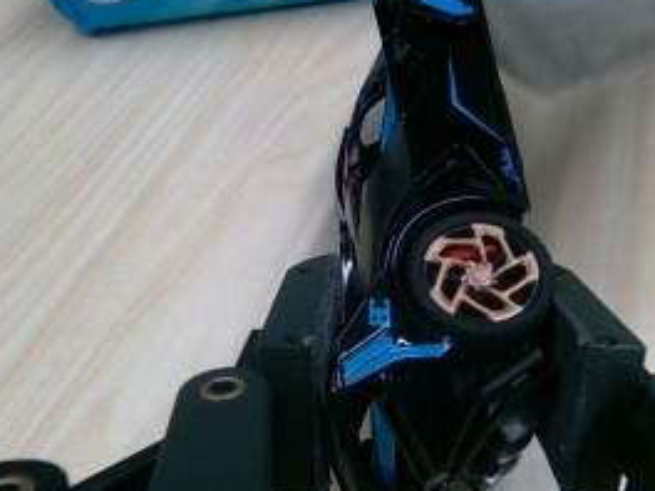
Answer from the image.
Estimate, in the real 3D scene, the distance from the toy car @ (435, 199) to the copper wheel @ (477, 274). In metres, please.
0.015 metres
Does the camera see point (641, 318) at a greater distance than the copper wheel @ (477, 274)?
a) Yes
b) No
a) Yes
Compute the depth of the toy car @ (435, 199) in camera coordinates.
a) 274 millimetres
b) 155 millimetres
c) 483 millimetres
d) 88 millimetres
d) 88 millimetres
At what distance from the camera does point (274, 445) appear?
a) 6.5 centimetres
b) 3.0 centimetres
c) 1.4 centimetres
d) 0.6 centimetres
a) 6.5 centimetres
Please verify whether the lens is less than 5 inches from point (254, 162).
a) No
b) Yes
a) No
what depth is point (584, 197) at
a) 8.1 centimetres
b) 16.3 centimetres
b) 16.3 centimetres
